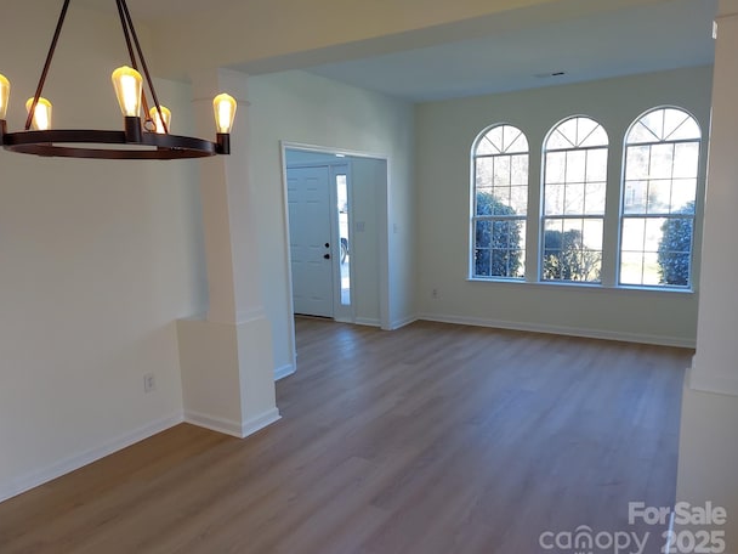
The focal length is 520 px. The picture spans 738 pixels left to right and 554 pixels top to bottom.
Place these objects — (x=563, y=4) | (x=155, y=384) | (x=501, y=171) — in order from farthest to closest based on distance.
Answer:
1. (x=501, y=171)
2. (x=155, y=384)
3. (x=563, y=4)

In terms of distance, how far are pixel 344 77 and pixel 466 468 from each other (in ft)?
11.8

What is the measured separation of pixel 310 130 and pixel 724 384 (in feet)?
12.2

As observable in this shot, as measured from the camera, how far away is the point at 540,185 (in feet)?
19.1

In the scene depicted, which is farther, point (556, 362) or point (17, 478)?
point (556, 362)

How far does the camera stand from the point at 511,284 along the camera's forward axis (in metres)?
6.10

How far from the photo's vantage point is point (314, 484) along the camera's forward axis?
2.84 meters

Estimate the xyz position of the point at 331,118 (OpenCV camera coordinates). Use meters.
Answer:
(-0.35, -1.51, 5.00)

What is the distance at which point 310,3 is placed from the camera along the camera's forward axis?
9.20ft

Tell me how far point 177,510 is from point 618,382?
347 centimetres

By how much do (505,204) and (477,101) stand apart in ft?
3.99

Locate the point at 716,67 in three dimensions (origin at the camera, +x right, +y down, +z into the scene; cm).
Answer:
(130, -79, 198)

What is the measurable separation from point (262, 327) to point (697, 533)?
2.61m

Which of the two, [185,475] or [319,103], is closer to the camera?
[185,475]

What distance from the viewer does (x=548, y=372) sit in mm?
4582

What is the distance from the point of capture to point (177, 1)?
2.96m

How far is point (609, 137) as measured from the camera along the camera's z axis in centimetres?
537

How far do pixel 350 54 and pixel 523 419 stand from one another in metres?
2.61

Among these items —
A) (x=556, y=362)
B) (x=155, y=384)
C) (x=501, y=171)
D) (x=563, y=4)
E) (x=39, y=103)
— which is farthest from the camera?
(x=501, y=171)

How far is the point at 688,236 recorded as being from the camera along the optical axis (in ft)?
17.0

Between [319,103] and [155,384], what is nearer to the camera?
[155,384]

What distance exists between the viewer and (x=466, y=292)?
21.0 ft

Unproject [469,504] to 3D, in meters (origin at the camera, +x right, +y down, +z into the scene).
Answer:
(0.50, 1.14, 2.62)
